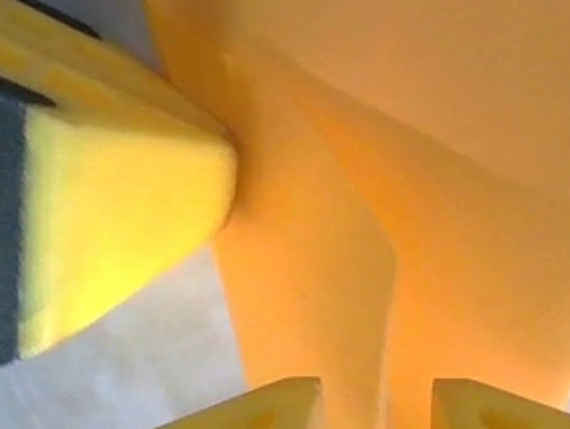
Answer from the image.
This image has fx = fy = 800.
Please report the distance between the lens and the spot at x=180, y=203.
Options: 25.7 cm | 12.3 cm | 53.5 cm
12.3 cm
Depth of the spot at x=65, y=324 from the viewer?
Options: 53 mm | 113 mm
113 mm
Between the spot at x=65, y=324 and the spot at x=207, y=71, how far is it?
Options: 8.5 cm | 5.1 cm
5.1 cm
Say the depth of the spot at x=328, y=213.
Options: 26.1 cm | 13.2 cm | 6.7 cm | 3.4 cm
13.2 cm
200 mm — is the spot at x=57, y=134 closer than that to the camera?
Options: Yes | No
Yes
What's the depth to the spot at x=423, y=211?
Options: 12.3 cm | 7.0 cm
12.3 cm
